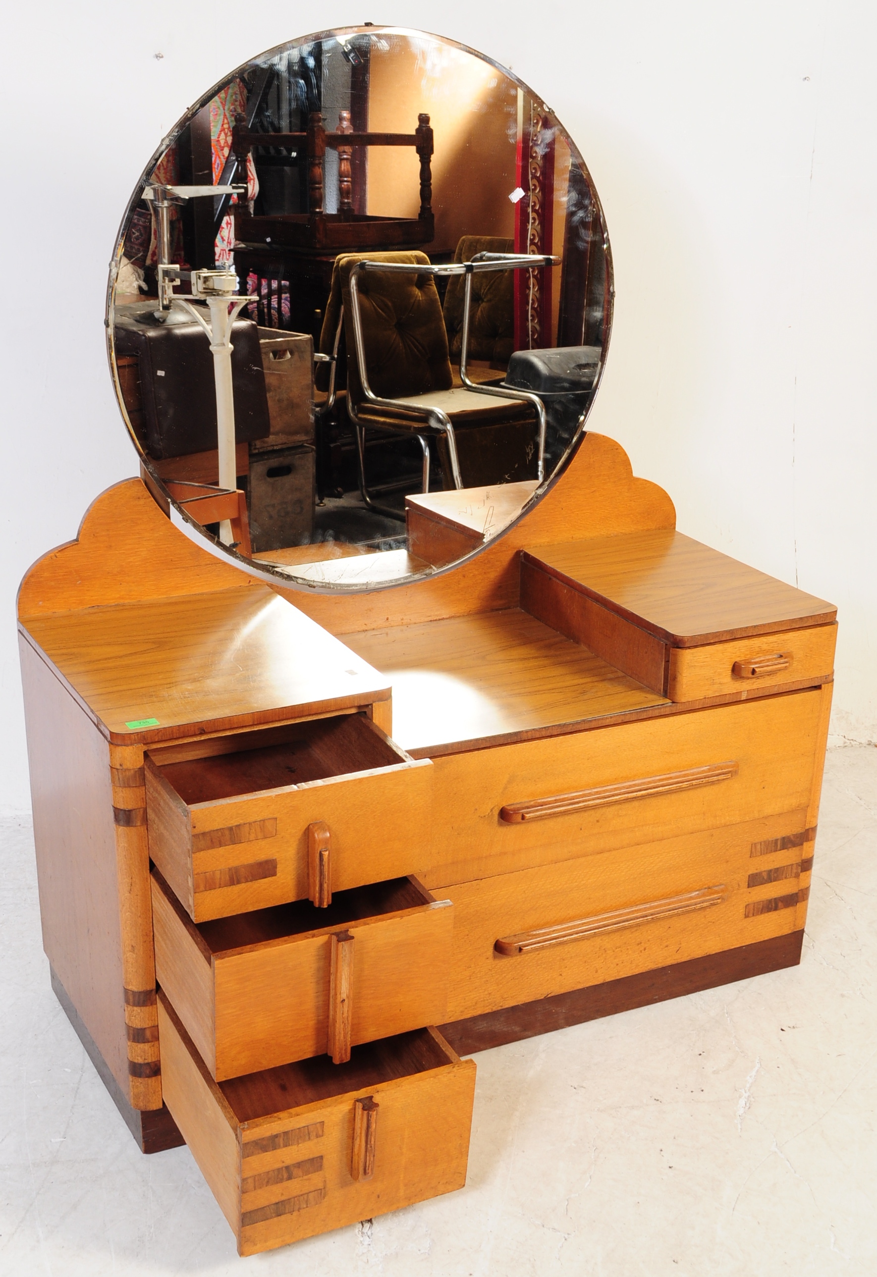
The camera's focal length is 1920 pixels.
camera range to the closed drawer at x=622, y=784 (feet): 8.5
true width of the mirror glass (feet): 2.5
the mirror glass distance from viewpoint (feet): 8.6
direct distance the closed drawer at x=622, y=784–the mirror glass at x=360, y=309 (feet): 2.4
